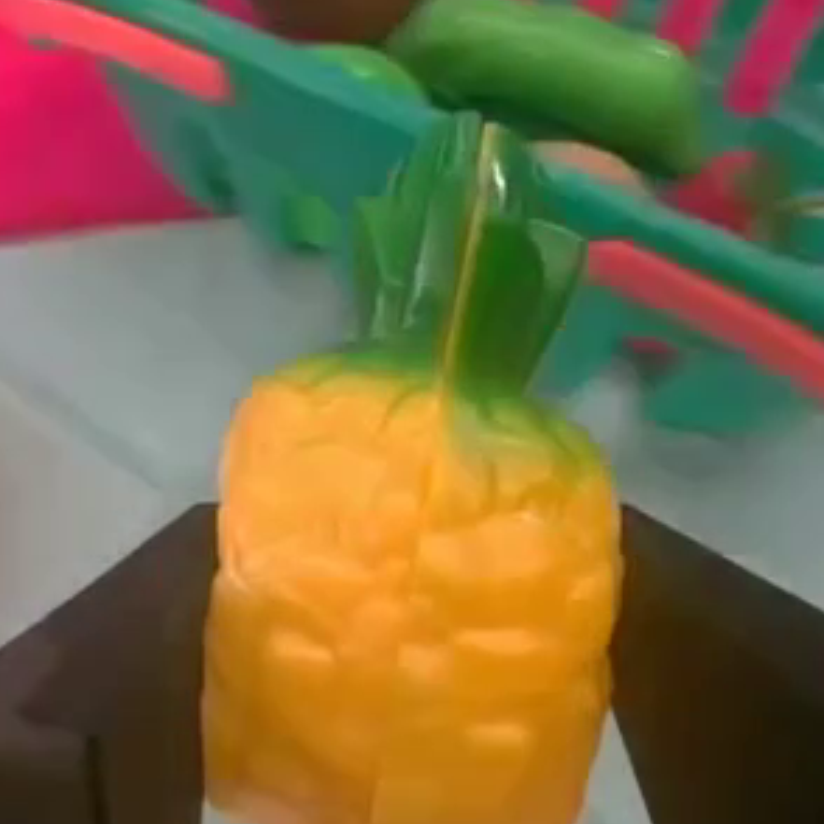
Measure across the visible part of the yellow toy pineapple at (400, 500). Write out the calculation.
Actual size ≈ 3.9 cm
Endpoints: (223, 484), (617, 521)
Size in the image = sqrt((617 - 223)^2 + (521 - 484)^2) = 396 px
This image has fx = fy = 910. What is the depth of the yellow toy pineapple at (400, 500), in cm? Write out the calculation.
Distance from the camera = focal length * actual size / size in the image = 910 * 3.9 / 396 = 9.0 cm
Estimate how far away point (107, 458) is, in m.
0.228
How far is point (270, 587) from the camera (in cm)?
8.4
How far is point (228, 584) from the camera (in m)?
0.084
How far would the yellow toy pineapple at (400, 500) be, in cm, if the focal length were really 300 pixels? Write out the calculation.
Distance from the camera = focal length * actual size / size in the image = 300 * 3.9 / 396 = 3.0 cm
